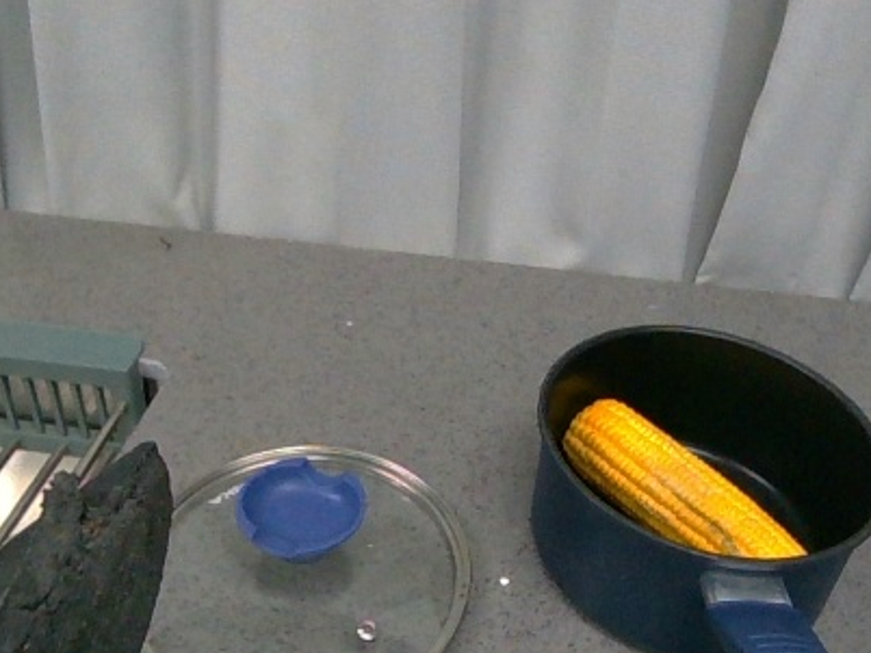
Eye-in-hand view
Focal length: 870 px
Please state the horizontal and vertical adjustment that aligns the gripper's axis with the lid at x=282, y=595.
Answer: 9 centimetres left and 26 centimetres down
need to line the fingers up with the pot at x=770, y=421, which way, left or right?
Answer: right
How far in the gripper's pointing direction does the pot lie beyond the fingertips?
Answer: 32 centimetres
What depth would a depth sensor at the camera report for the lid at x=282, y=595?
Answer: 43 centimetres
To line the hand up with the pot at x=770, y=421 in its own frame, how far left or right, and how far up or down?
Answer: 18 centimetres right and 23 centimetres down
